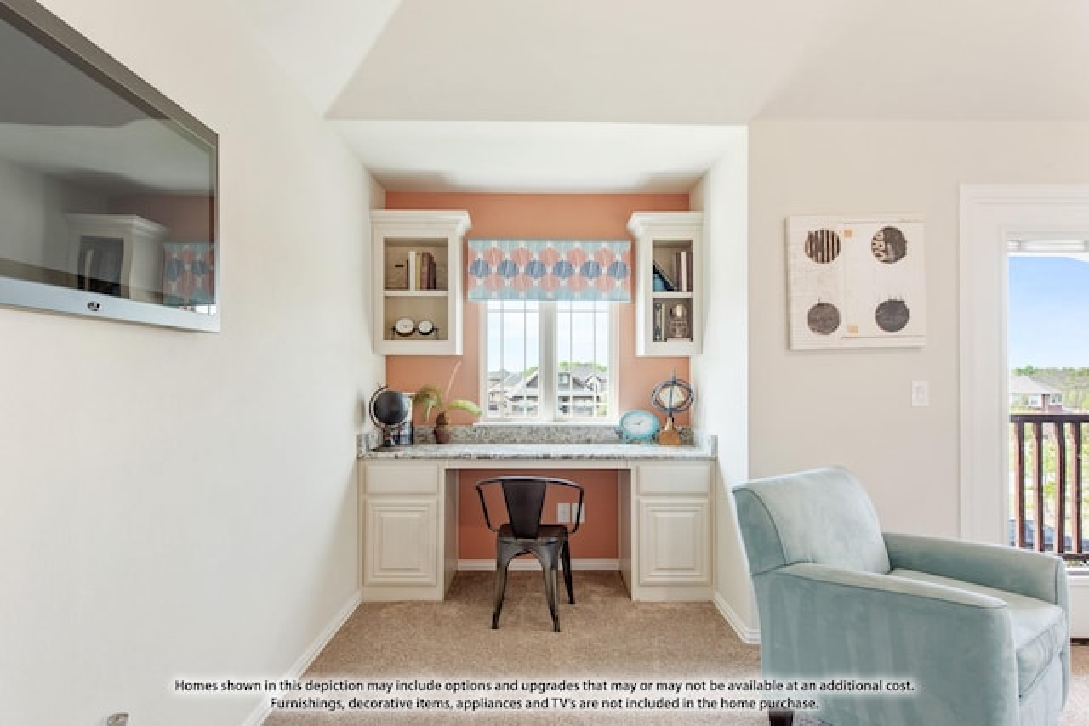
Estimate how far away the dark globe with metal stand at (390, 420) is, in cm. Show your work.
Edges: (387, 386), (387, 448)
Actual size ≈ 35.3 cm
Apparent size = 448 - 386 = 62 px
Focal length ≈ 540 px
Depth = focal length * actual size / apparent size = 540 * 35.3 / 62 = 307.5 cm
